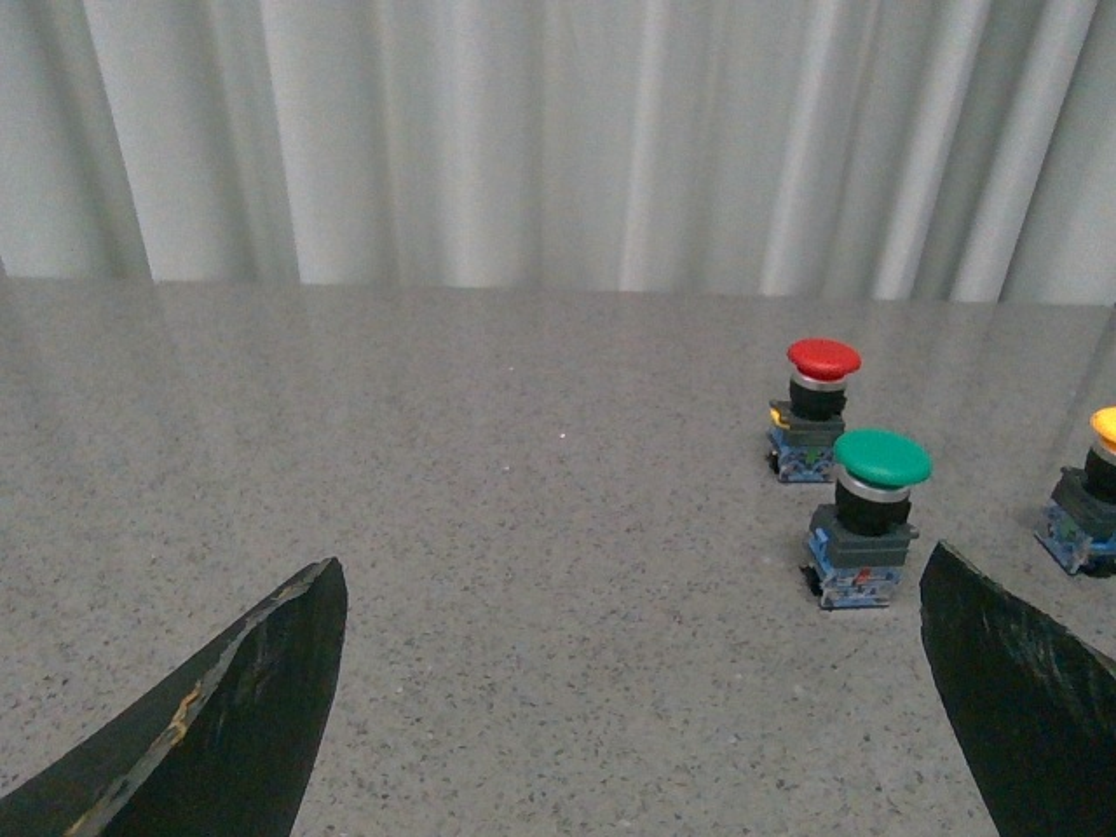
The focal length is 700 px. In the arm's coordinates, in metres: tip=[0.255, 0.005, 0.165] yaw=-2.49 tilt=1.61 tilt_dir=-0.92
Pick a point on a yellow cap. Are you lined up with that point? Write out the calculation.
Yellow cap: at (1102, 419)
Spot straight below the gripper: below the picture
Error right in the picture ≈ 0.237 m
Error up in the picture ≈ 0.194 m
Picture right, in the arm's axes = (cos(yaw), sin(yaw)) = (cos(-2.49), sin(-2.49)) = (-0.795, -0.606)
Picture up, in the arm's axes = (-sin(yaw), cos(yaw)) = (0.606, -0.795)
Move = error right × picture right + error up × picture up = 0.237 × (-0.795, -0.606) + 0.194 × (0.606, -0.795) = (-0.071, -0.298) m
Target = tip + move = (0.255, 0.005) + (-0.071, -0.298) = (0.184, -0.293) m
Length of the move = √((-0.071)² + (-0.298)²) = 0.306 m
Lined up (within 0.02 m)? 0.306 ≥ 0.02, so no
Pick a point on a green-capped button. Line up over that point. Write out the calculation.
Green-capped button: at (881, 457)
Spot straight below the gripper: below the picture
Error right in the picture ≈ 0.123 m
Error up in the picture ≈ 0.159 m
Picture right, in the arm's axes = (cos(yaw), sin(yaw)) = (cos(-2.49), sin(-2.49)) = (-0.795, -0.606)
Picture up, in the arm's axes = (-sin(yaw), cos(yaw)) = (0.606, -0.795)
Move = error right × picture right + error up × picture up = 0.123 × (-0.795, -0.606) + 0.159 × (0.606, -0.795) = (-0.001, -0.201) m
Target = tip + move = (0.255, 0.005) + (-0.001, -0.201) = (0.254, -0.196) m
Length of the move = √((-0.001)² + (-0.201)²) = 0.201 m
Lined up before moving (within 0.02 m)? 0.201 ≥ 0.02, so no
